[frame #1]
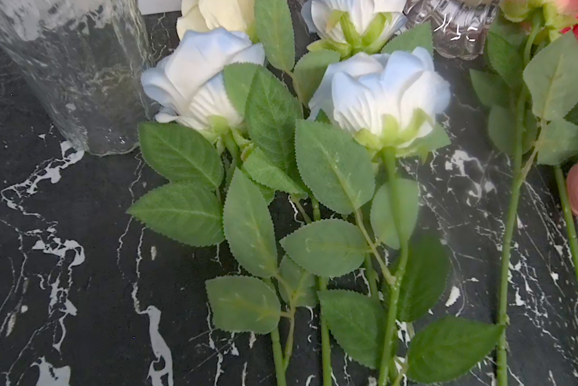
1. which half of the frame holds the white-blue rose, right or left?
right
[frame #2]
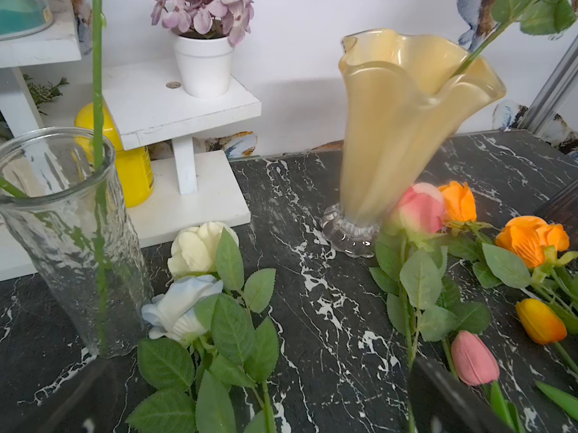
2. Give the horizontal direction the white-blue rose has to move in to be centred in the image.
right
